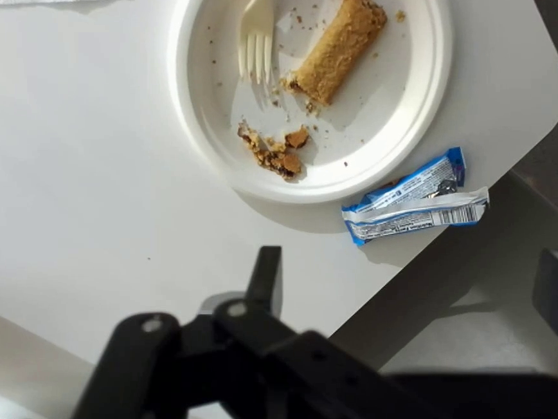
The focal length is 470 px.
what is distance of the white plate seen at <376, 122> to the camera
Answer in centimeters. Format: JSON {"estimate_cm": 40.1}
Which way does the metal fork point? The fork is plastic, and its tines point down.
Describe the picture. A white table holds a round plate with a fork, a partly broken pastry-like bar and crumbs, next to blue and white wrappers, with a black gripper in the foreground.
